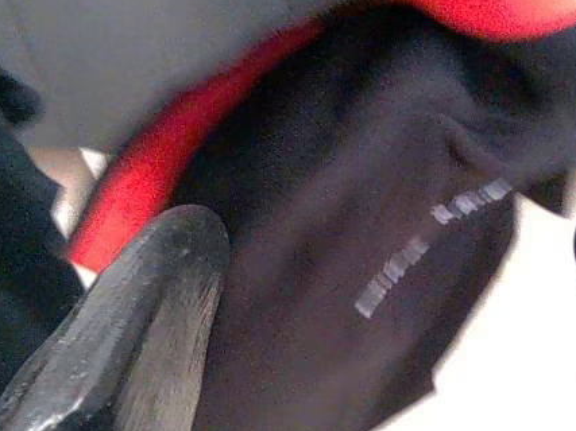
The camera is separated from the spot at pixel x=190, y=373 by 7.9 centimetres.
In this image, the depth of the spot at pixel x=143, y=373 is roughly 6.2 centimetres.
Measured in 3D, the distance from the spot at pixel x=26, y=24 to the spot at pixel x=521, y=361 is 86.1 centimetres.
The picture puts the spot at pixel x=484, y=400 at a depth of 78.5 centimetres.
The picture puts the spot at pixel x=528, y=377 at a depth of 80.2 centimetres.
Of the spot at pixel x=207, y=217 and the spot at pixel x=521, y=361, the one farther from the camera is the spot at pixel x=521, y=361.
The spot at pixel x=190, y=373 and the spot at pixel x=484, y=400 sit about 81.2 centimetres from each other.
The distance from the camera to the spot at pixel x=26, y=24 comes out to 75.6 centimetres.
